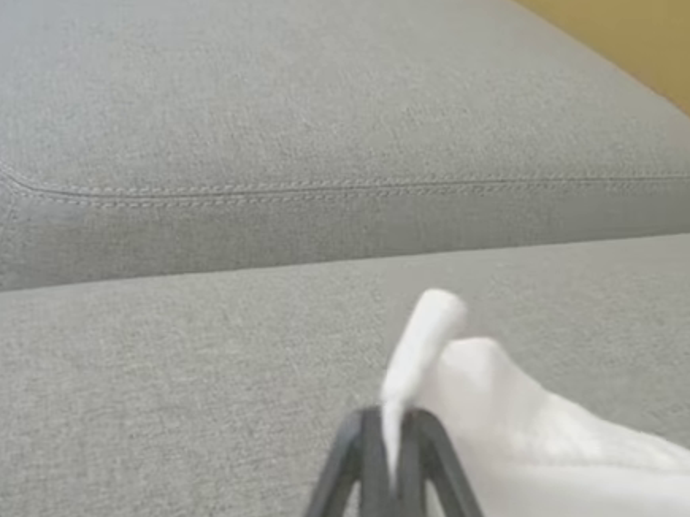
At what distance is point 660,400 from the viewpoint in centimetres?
24.1

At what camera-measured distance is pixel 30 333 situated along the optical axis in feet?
0.851

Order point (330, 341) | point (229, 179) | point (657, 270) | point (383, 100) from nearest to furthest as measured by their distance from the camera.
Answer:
point (330, 341) → point (657, 270) → point (229, 179) → point (383, 100)

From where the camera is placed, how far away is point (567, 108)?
21.74 inches

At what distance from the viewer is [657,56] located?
0.711 meters

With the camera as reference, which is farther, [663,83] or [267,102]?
[663,83]

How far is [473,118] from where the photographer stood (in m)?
0.516

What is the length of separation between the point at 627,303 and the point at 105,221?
270 mm

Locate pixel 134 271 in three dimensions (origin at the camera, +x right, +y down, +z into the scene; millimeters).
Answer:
(-113, 8, 423)

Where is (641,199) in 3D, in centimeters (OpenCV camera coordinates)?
(20.8, -4.2, 53.9)

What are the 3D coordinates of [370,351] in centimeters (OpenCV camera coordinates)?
(0.8, 3.1, 25.7)

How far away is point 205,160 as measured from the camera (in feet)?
1.462

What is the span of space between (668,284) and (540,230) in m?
0.195

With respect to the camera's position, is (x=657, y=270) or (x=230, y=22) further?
(x=230, y=22)

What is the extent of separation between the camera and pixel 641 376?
25.2cm

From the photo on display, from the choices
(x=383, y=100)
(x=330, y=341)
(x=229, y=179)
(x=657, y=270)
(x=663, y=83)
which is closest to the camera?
(x=330, y=341)

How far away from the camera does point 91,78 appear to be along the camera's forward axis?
495mm

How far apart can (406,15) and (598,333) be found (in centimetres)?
45.2

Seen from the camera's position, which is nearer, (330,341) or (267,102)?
(330,341)

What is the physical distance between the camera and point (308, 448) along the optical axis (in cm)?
21.1

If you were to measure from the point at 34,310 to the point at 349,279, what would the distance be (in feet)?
0.378

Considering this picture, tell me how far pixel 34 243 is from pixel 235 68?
0.175m

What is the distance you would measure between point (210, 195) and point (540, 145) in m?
0.222
